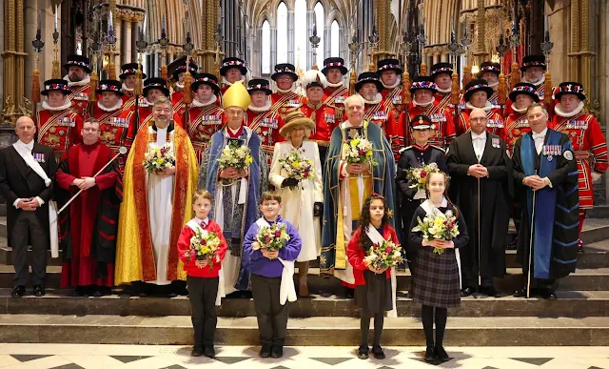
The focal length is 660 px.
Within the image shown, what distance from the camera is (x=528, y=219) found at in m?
5.98

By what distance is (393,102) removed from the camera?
24.4ft

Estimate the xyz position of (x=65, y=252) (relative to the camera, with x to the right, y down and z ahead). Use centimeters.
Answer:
(-219, 62, 601)

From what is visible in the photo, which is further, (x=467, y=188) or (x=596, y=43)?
(x=596, y=43)

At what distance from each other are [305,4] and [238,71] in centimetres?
3419

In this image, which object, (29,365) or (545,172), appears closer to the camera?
(29,365)

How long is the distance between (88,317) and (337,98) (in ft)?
11.1

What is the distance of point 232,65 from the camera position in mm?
7594

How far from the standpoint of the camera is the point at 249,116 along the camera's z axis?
23.6ft

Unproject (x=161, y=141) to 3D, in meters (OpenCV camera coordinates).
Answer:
(-1.33, -0.40, 6.12)

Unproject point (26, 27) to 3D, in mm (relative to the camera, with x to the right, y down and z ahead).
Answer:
(-4032, -2275, 9531)

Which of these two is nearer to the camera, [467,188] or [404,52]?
[467,188]

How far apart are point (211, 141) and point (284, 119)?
743 millimetres

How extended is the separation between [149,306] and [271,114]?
8.14 ft

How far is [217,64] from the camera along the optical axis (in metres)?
8.58

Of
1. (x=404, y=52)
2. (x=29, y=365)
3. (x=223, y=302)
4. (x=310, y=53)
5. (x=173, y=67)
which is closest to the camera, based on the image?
(x=29, y=365)

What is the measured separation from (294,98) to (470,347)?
10.9ft

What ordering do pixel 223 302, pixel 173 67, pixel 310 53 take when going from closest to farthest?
pixel 223 302 → pixel 173 67 → pixel 310 53

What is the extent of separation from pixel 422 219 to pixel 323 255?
1.15 meters

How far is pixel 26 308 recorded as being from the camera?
5.97 metres

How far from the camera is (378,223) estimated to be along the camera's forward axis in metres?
5.20

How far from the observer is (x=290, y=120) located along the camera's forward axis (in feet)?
19.5

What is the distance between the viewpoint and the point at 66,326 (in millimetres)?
5637
